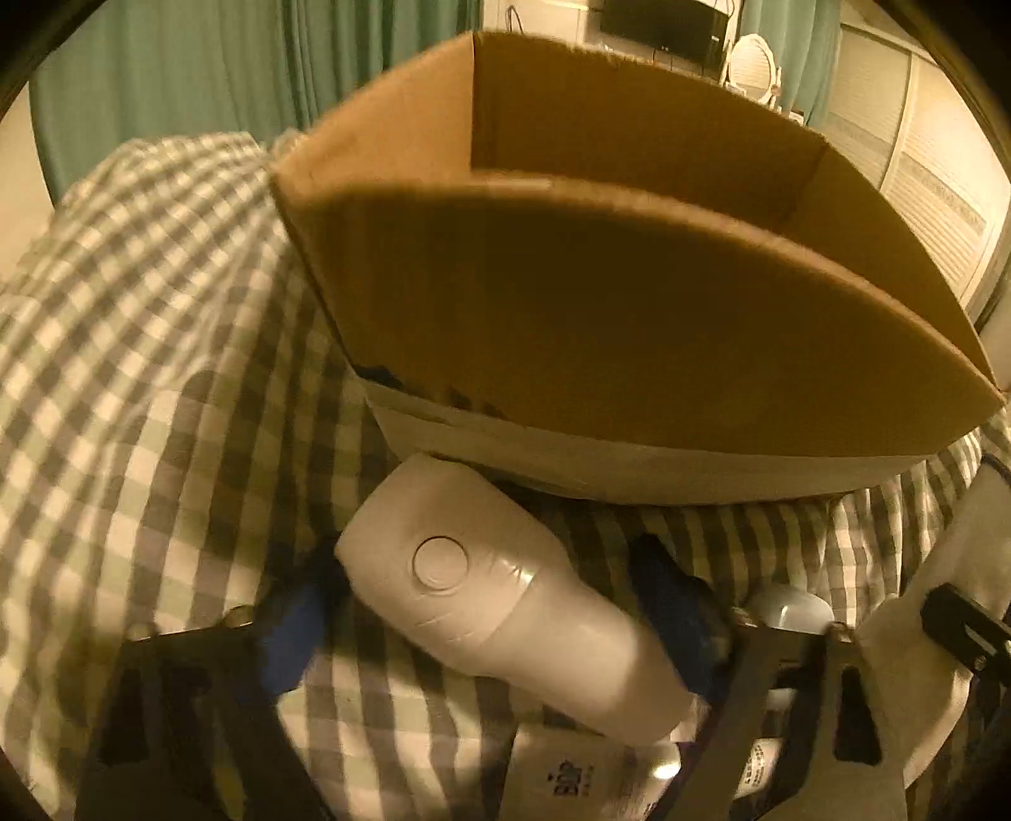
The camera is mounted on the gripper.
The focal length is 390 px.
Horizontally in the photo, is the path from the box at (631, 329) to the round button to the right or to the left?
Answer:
left
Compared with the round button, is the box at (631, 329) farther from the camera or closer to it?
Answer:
closer
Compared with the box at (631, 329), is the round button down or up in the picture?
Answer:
down
